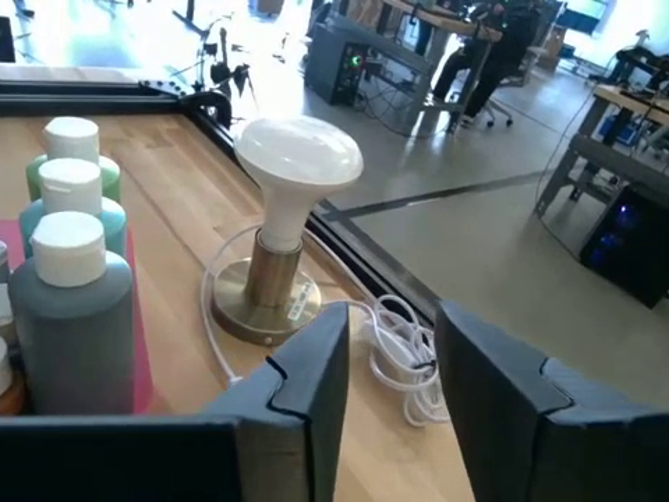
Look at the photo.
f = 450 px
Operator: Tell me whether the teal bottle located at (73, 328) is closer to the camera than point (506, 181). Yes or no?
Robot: yes
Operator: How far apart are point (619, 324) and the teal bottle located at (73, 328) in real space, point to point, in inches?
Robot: approximately 96.6 inches
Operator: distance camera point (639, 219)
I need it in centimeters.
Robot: approximately 221.4 centimeters
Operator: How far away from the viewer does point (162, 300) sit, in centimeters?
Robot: approximately 40.1 centimeters
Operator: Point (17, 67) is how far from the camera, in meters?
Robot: approximately 0.679 meters
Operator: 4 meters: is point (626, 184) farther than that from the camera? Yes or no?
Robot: no
